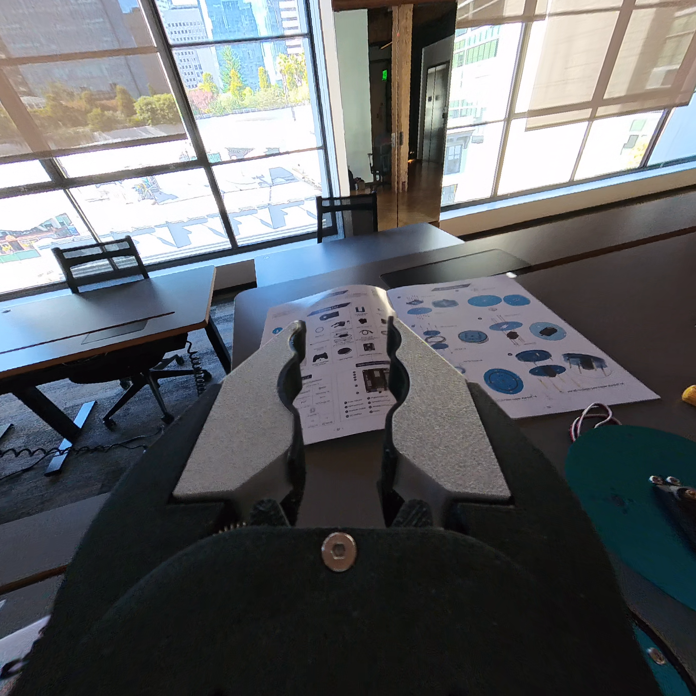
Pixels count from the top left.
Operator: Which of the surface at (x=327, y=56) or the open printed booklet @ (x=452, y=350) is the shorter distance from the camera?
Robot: the open printed booklet @ (x=452, y=350)
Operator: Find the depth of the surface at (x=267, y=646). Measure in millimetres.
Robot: 41mm
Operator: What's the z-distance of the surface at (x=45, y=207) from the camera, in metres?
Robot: 2.65m
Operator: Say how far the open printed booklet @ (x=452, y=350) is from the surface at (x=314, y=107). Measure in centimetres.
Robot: 338cm
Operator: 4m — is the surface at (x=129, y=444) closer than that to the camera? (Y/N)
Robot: Y
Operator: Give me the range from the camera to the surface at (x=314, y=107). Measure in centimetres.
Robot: 279cm
